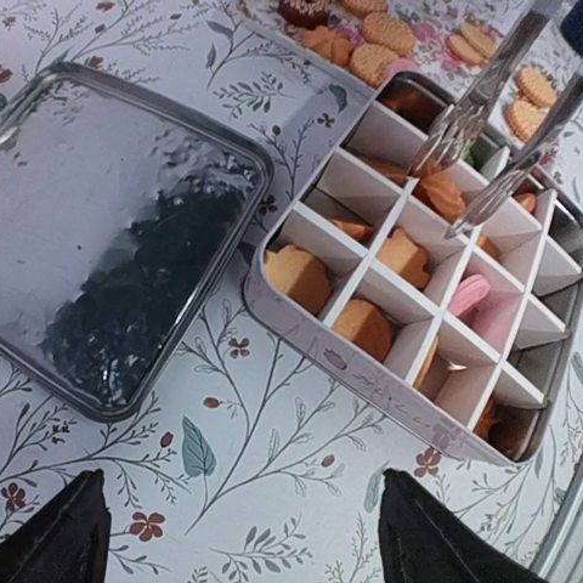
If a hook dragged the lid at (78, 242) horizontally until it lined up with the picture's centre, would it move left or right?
Right.

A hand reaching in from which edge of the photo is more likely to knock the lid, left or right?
Left.

